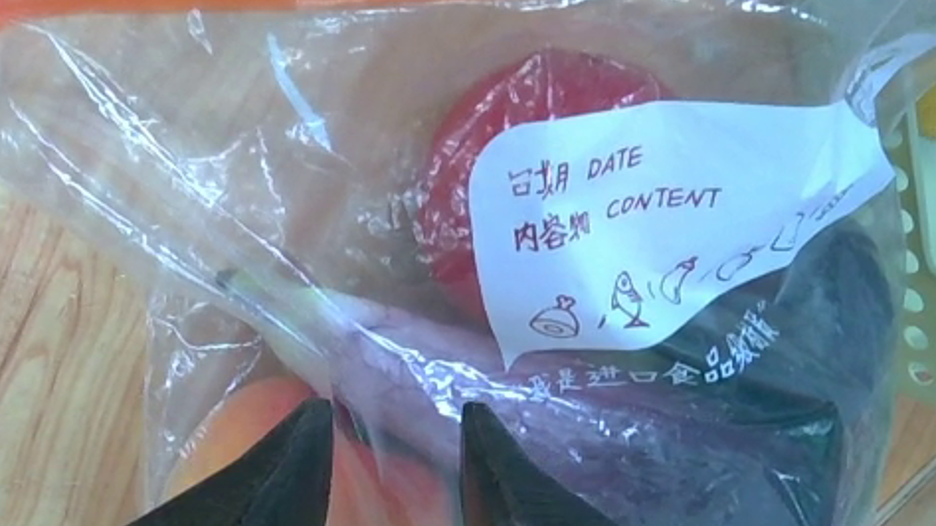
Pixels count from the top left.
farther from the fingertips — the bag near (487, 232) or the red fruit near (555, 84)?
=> the red fruit
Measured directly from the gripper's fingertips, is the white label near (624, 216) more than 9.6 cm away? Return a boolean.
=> false
